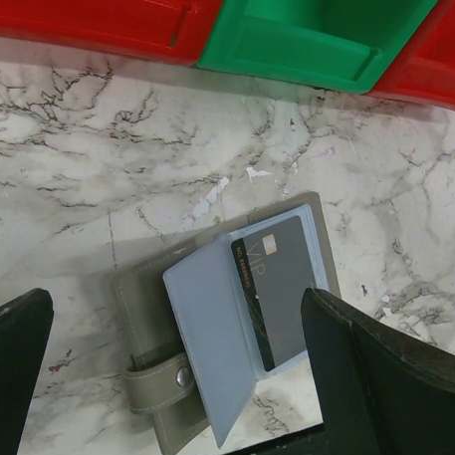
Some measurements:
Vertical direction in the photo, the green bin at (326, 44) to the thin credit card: down.
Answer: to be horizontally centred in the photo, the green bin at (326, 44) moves left.
